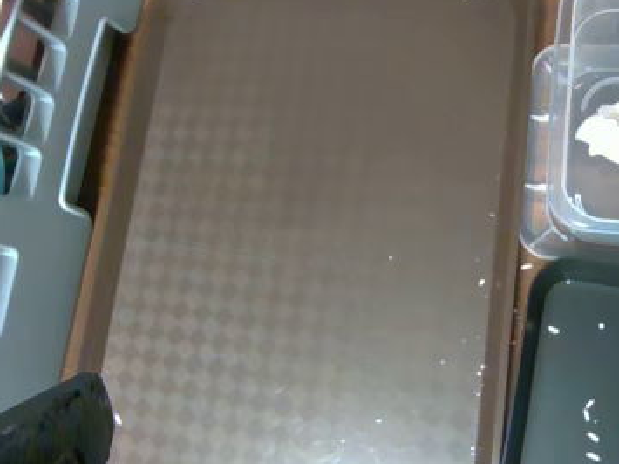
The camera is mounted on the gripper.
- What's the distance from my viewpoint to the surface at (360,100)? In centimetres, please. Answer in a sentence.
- I'd say 39.7 centimeters.
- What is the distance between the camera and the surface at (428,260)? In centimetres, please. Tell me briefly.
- Close to 36.1 centimeters.
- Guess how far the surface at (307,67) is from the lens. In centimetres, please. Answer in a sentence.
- The surface at (307,67) sits about 41.6 centimeters away.
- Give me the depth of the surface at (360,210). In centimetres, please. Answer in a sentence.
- The depth is 38.3 centimeters.
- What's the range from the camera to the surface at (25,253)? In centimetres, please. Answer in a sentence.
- Its depth is about 41.2 centimeters.
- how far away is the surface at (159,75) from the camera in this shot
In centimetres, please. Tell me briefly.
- Looks like 46.1 centimeters.
